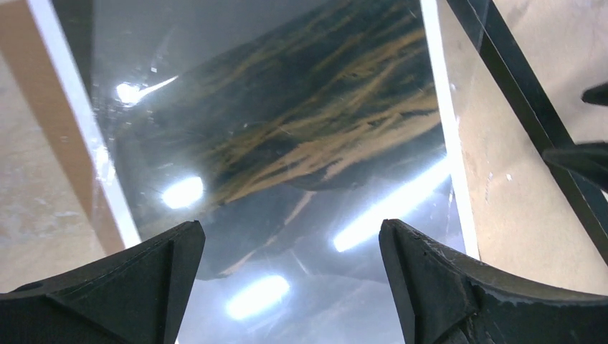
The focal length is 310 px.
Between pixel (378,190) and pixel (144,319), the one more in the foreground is pixel (144,319).
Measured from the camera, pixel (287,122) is 25.5 cm away.
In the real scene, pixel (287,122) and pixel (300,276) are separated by 13.4 cm, point to point.
